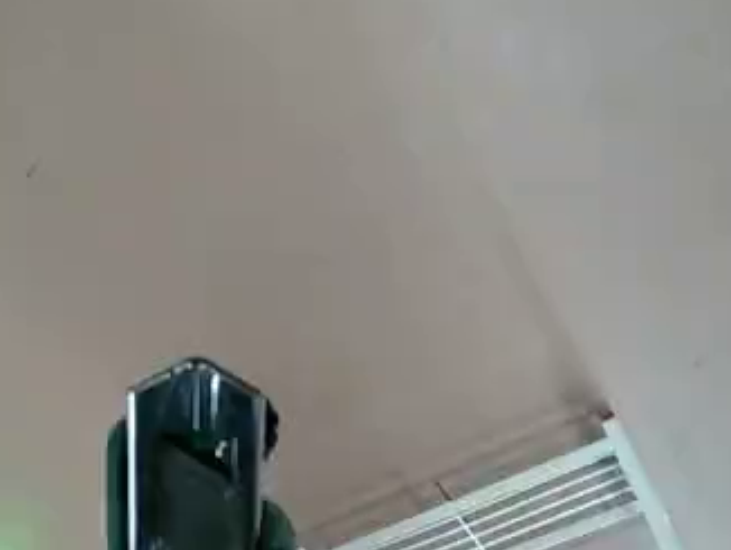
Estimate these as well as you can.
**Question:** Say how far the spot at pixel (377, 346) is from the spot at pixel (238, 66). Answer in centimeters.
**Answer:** 23.8 cm.

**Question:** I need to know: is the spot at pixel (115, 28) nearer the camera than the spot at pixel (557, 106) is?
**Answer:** Yep.

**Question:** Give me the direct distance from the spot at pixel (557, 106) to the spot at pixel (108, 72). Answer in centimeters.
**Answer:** 26.1 cm.

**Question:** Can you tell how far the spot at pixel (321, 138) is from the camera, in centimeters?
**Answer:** 52.2 cm.

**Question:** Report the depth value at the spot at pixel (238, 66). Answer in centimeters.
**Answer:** 48.5 cm.

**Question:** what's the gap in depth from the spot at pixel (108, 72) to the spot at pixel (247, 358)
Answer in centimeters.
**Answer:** 14.8 cm.

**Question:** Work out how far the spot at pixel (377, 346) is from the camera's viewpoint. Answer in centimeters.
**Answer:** 63.5 cm.

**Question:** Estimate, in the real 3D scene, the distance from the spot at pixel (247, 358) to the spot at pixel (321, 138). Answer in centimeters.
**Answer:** 18.1 cm.

